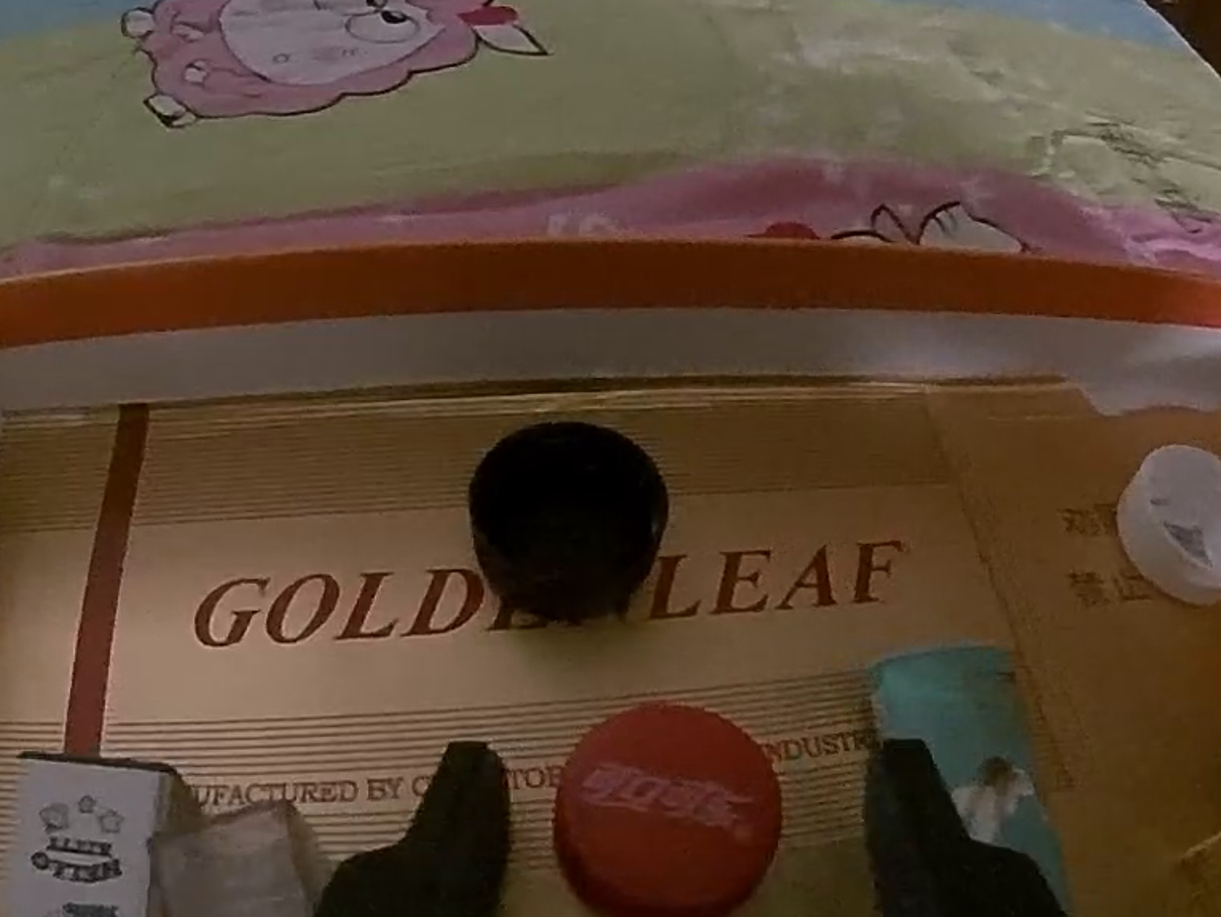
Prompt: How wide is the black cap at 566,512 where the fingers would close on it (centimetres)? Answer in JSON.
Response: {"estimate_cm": 3.0}

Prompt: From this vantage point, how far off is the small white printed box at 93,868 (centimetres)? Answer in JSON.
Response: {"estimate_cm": 9.7}

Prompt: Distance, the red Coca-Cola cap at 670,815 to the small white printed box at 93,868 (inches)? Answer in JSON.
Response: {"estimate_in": 2.9}

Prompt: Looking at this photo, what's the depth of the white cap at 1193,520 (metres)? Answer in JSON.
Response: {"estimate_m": 0.166}

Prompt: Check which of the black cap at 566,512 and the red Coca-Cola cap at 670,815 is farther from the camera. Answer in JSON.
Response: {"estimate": "black cap"}

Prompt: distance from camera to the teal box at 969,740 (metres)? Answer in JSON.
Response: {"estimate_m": 0.129}

